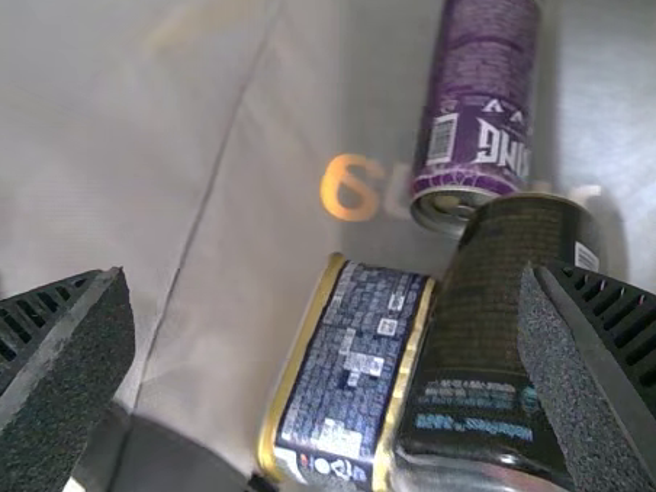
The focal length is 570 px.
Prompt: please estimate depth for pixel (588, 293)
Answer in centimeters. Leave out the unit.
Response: 9.8

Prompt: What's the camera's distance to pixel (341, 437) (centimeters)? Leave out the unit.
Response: 21.4

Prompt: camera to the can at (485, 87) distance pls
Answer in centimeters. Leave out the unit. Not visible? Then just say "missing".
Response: 26.1

